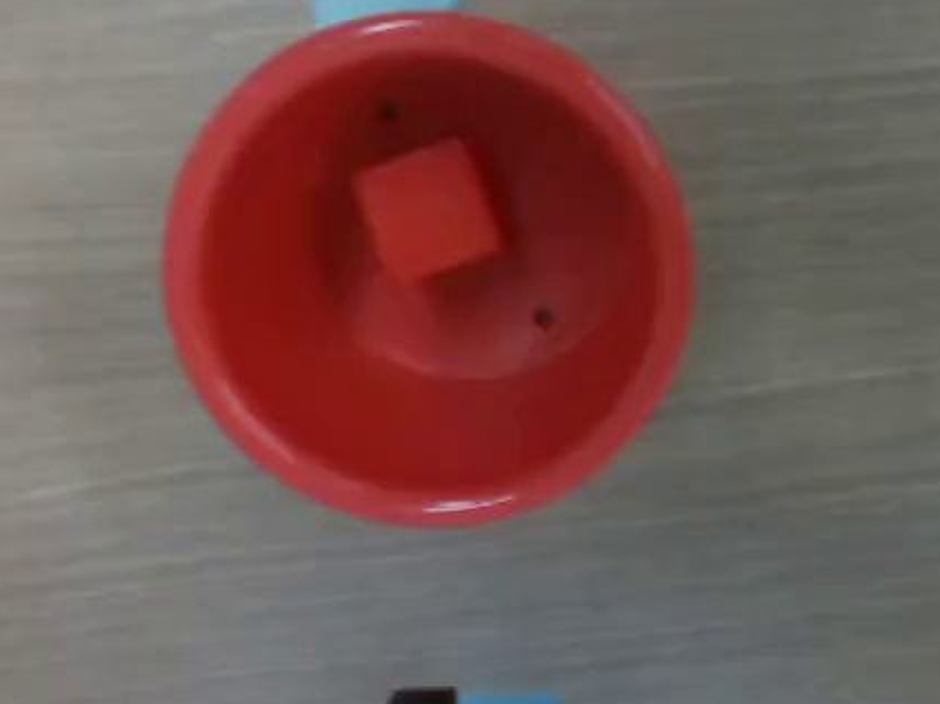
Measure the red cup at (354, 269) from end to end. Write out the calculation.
True size ≈ 9.5 cm
Edge pixels: (165, 269), (690, 269)
Apparent size = 690 - 165 = 525 px
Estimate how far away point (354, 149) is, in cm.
30.6
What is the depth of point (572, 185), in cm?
30.7
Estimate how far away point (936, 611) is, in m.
0.33
